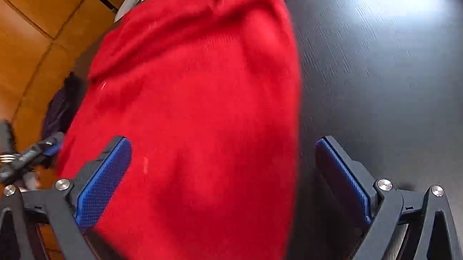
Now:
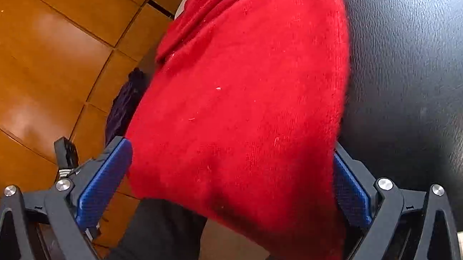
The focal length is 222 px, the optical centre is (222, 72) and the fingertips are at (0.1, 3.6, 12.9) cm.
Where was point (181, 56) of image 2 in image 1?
[110, 93]
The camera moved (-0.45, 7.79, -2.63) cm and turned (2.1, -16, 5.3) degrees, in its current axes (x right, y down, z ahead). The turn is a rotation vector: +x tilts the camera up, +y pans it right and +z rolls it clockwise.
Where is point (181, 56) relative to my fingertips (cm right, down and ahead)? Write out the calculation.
Same point in image 1: (110, 93)
Lens distortion: noticeable, but triangulation still works here
Without the rotation = (110, 93) rotated by (-2.1, 16, -5.3) degrees = (182, 106)
Parallax in y = 106 − 56 = 50 px
Pixels from centre = 106 − 72 = 34 px
Depth = (focal length × move down − pixels from centre × move ahead) / parallax = (222 × 7.79 − 34 × (-2.63)) / 50 = (1729.38 − (-89.42)) / 50 = 1818.8 / 50 = 36.4 cm
Right of the camera = (x − centre x) × depth / focal length = (181 − 222) × 36.4 / 222 = -6.7 cm
Down from the camera = (y − centre y) × depth / focal length = (56 − 72) × 36.4 / 222 = -2.6 cm
Offset = (right, down, depth) − fingertips = (-6.7, -2.6, 36.4) − (0.1, 3.6, 12.9) = (-6.8, -6.2, 23.5) cm
Is that point where the fingertips would close? no
